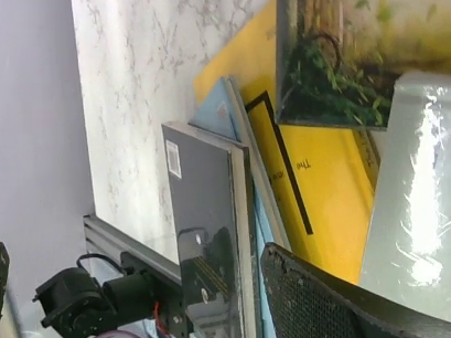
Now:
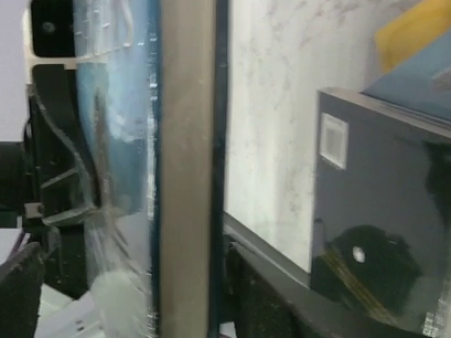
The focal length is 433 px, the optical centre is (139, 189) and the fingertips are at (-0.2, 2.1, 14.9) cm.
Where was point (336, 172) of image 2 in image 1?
[178, 182]
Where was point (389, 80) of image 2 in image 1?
[199, 113]
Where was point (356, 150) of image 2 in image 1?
[184, 164]
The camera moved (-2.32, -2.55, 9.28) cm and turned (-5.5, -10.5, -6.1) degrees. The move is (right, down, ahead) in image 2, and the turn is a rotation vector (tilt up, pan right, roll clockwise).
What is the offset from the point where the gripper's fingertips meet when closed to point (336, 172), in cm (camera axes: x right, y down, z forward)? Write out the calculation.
In image 1: (178, 182)
Lens distortion: small
Without the rotation = (178, 182) rotated by (5.5, 10.5, 6.1) degrees = (263, 148)
Disparity in x = 263 - 336 = -73 px
Pixels from centre = 263 - 139 = 124 px
Depth = (focal length · move right - pixels from centre · move ahead) / disparity = (433 · (-2.32) - 124 · 9.28) / (-73) = (-1004.56 - 1150.72) / (-73) = -2155.28 / (-73) = 29.5 cm
Right of the camera ≈ 13.6 cm
Down from the camera ≈ -1.2 cm
From the fingertips = (right, down, depth) - fingertips = (13.6, -1.2, 29.5) - (-0.2, 2.1, 14.9) = (13.8, -3.3, 14.6) cm
Between the fingers? no
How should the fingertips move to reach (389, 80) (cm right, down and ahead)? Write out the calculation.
In image 1: (199, 113)
Lens distortion: small
Without the rotation = (199, 113) rotated by (5.5, 10.5, 6.1) degrees = (296, 76)
Disparity in x = 296 - 389 = -93 px
Pixels from centre = 296 - 139 = 157 px
Depth = (focal length · move right - pixels from centre · move ahead) / disparity = (433 · (-2.32) - 157 · 9.28) / (-93) = (-1004.56 - 1456.96) / (-93) = -2461.52 / (-93) = 26.5 cm
Right of the camera ≈ 15.6 cm
Down from the camera ≈ -6.8 cm
From the fingertips = (right, down, depth) - fingertips = (15.6, -6.8, 26.5) - (-0.2, 2.1, 14.9) = (15.8, -8.9, 11.6) cm
Between the fingers? no
